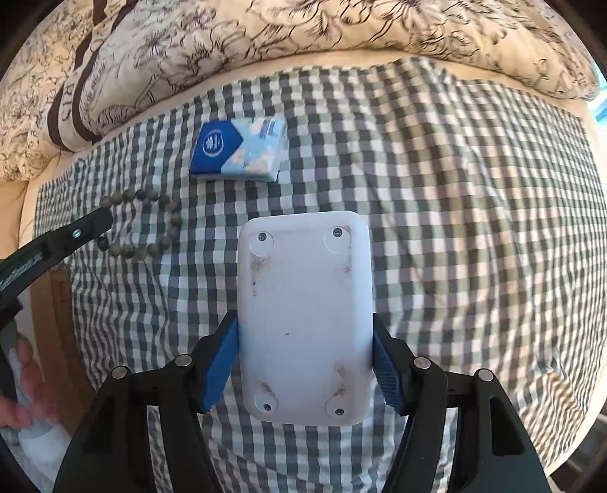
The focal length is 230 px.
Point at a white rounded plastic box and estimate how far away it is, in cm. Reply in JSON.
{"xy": [303, 314], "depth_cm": 10.5}
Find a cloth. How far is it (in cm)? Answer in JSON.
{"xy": [455, 227], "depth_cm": 14.5}
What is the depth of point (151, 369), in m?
0.188
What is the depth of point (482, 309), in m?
0.136
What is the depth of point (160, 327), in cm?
18.4
